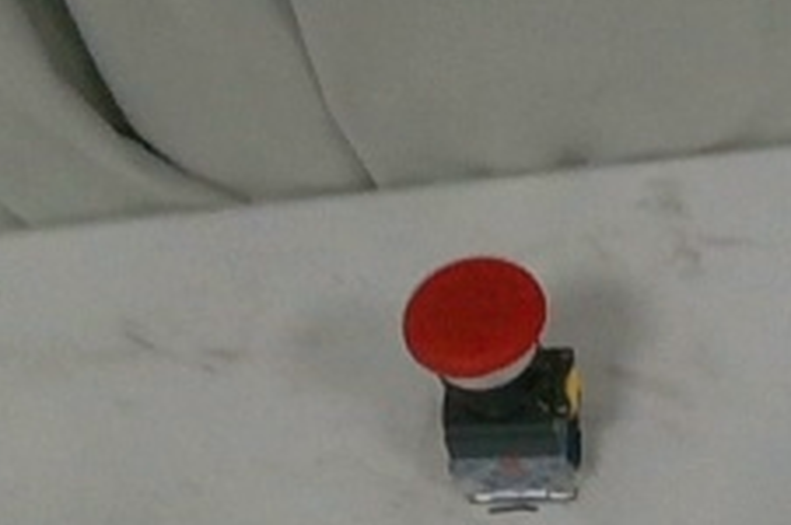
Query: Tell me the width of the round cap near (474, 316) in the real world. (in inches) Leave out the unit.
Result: 1.4
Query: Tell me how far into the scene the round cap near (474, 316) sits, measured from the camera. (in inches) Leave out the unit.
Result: 14.3
